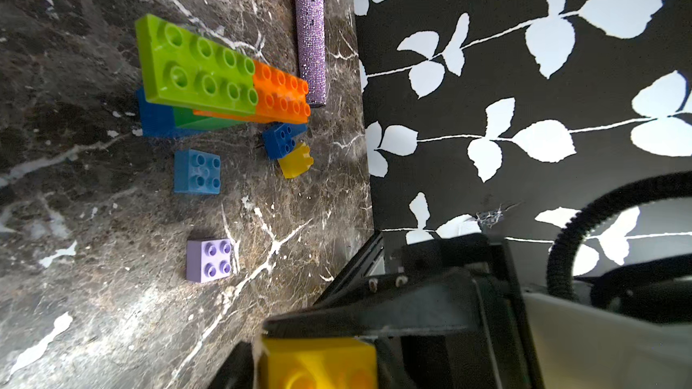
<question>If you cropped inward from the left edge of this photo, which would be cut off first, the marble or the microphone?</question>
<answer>the marble</answer>
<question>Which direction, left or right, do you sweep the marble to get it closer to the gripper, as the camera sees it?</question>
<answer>right</answer>
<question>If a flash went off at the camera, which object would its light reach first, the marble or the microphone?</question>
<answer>the marble</answer>
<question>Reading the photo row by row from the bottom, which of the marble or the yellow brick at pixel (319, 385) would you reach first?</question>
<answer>the yellow brick</answer>
